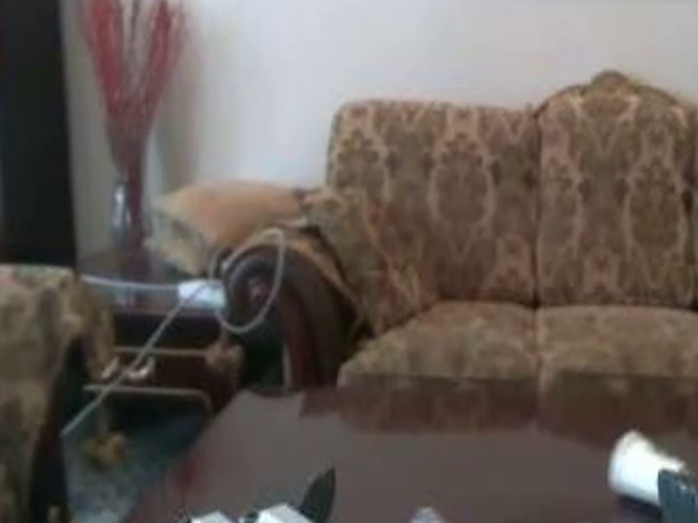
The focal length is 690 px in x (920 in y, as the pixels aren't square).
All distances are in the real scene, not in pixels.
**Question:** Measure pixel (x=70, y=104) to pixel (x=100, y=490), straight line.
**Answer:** About 1.575 meters

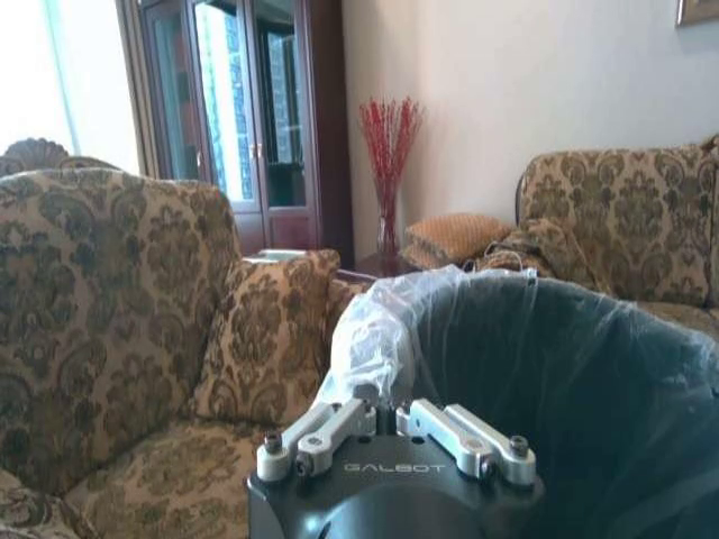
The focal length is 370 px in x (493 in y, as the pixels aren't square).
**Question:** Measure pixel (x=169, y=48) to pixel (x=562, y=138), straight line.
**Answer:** About 2.834 meters

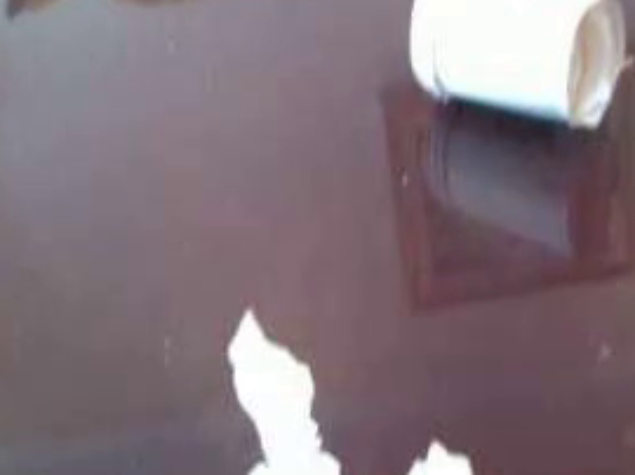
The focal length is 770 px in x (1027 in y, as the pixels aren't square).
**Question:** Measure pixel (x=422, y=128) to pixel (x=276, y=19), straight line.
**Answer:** About 0.189 meters

